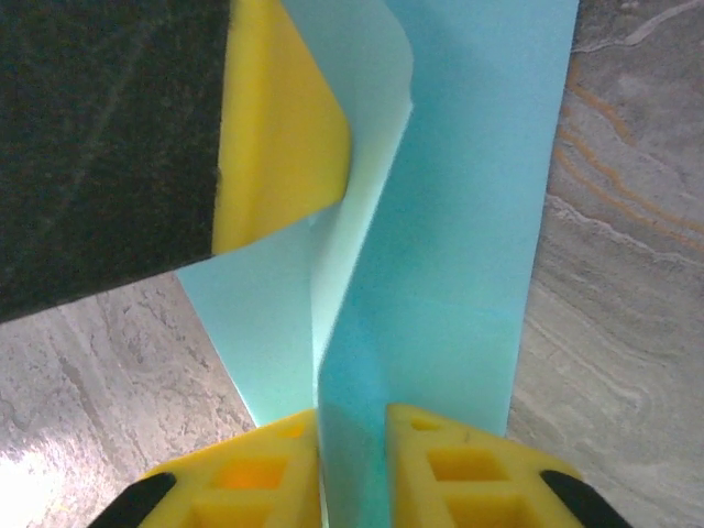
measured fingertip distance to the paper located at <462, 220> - 5.0 centimeters
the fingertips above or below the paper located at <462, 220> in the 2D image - below
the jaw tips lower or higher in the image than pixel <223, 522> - higher
